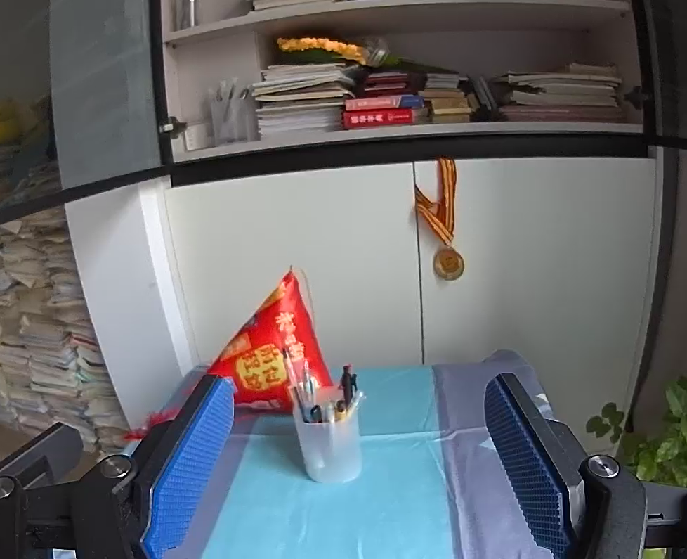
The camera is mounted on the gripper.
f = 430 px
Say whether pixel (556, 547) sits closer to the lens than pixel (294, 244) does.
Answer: Yes.
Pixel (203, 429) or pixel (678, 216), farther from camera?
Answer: pixel (678, 216)
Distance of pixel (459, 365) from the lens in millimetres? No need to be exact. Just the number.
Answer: 667
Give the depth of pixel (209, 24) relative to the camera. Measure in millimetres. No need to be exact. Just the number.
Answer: 750
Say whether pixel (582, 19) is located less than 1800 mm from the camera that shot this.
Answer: Yes.
